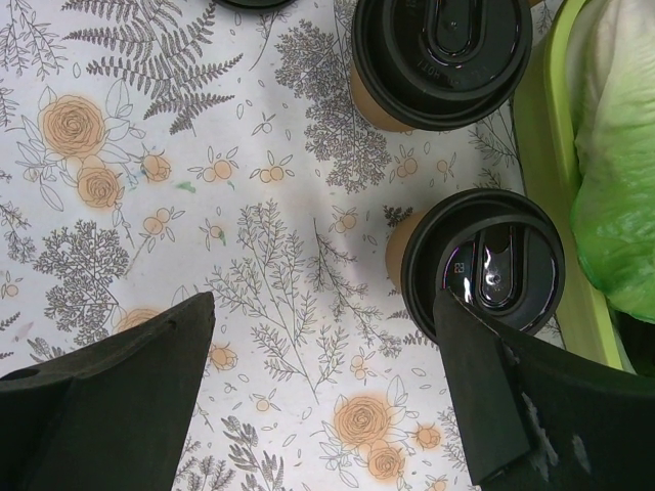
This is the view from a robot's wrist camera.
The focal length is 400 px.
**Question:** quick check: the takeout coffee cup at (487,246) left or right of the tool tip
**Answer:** right

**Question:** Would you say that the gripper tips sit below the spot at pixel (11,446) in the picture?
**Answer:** nope

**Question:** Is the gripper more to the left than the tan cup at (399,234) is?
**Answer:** yep

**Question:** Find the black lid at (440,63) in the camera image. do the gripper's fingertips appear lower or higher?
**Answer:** lower

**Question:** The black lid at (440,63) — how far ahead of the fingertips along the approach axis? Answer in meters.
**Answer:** 0.101 m

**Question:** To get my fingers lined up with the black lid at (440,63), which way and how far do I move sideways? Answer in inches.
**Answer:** right 2.1 in

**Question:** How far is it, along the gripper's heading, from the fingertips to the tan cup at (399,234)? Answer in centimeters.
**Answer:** 9.3 cm

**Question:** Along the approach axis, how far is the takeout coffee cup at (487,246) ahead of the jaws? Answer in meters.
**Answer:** 0.045 m

